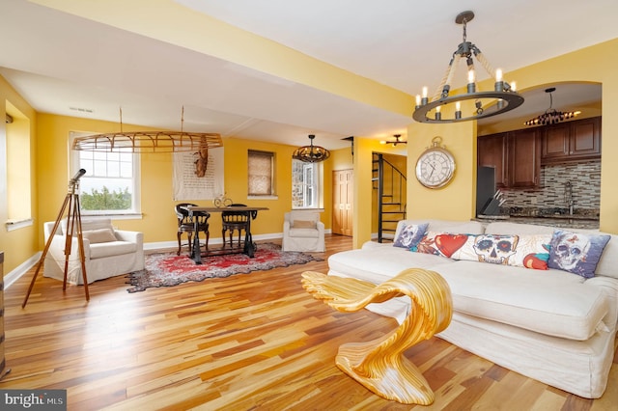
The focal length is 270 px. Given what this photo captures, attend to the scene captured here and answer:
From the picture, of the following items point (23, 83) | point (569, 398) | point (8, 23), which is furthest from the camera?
point (23, 83)

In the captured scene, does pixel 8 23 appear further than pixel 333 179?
No

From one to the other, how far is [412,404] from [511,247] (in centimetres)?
172

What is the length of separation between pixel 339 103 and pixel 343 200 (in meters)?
4.78

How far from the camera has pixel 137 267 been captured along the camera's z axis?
12.8 ft

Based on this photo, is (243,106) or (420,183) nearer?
(243,106)

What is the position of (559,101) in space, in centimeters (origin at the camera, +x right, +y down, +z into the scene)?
(375, -155, 407)

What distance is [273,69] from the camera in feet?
8.54

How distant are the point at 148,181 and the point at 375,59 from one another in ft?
16.2

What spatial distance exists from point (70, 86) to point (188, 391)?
4.00m

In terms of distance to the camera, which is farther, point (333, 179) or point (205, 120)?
point (333, 179)

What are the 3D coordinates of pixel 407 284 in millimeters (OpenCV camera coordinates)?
(517, 411, 1421)

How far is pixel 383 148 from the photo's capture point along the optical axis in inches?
220

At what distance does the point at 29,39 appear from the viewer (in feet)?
6.48

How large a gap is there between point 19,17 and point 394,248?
3.61m

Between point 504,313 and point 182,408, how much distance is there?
6.25ft

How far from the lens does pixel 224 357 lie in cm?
184

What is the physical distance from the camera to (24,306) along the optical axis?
8.56ft

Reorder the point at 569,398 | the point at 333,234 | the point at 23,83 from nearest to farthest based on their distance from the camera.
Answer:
the point at 569,398 < the point at 23,83 < the point at 333,234

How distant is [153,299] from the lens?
2.87 m

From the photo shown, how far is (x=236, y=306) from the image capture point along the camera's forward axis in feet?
8.93

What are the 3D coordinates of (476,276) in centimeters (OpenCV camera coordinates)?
(125, 53, 202)

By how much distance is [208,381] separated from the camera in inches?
62.5
